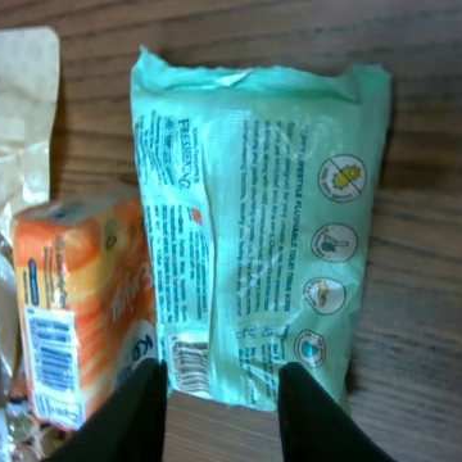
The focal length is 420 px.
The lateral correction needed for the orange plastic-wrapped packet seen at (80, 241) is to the left.
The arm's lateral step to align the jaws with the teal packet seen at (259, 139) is 9 mm right.
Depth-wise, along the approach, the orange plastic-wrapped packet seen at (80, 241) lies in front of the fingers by 31 mm.
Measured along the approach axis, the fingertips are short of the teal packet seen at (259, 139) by 40 mm.
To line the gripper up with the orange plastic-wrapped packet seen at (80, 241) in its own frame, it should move 40 mm left and 20 mm up.
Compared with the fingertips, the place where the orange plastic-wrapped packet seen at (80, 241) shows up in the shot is higher.
